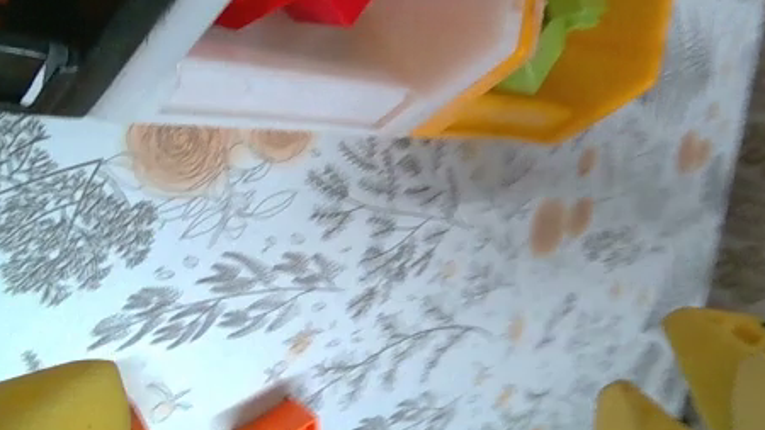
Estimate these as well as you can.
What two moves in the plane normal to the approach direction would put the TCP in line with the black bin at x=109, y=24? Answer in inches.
left by 2.8 and up by 1.3
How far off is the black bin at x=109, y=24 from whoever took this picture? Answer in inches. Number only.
5.7
